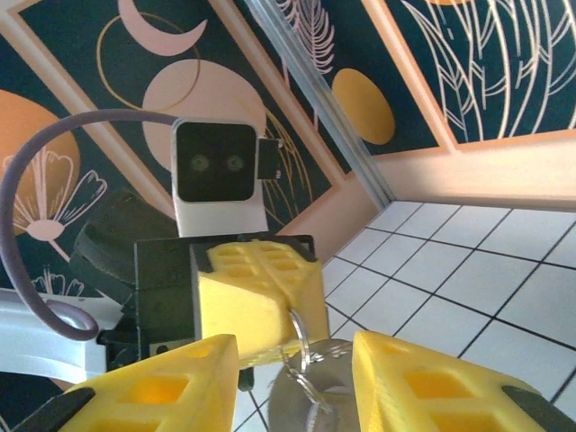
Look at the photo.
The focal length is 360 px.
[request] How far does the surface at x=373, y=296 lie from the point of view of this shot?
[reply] Close to 59.7cm.
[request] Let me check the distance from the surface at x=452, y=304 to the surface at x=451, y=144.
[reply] Somewhere around 28.7cm.
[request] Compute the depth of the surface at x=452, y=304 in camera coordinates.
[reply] About 47.9cm.
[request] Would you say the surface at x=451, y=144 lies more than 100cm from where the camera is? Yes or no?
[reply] No.
